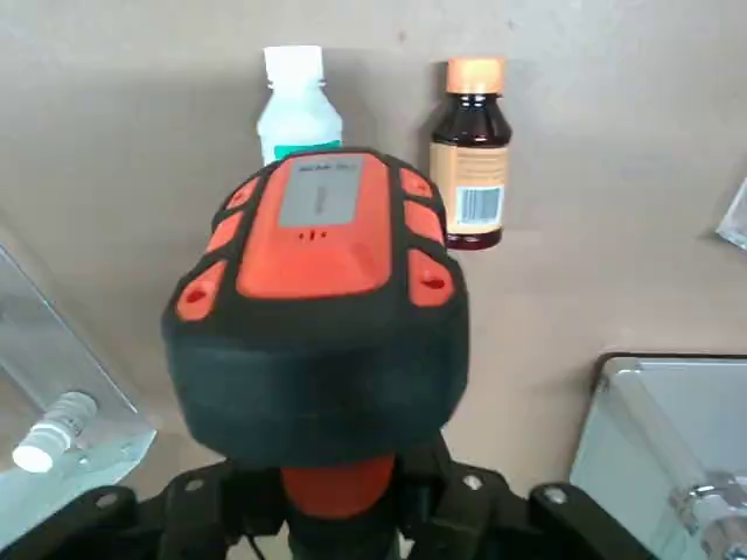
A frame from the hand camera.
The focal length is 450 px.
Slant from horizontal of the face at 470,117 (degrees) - 27°
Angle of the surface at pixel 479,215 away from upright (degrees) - 85°
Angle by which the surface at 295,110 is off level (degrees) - 28°
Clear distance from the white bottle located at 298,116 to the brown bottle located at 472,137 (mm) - 48 mm
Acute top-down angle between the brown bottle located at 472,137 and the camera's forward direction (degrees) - 4°
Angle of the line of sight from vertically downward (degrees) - 28°
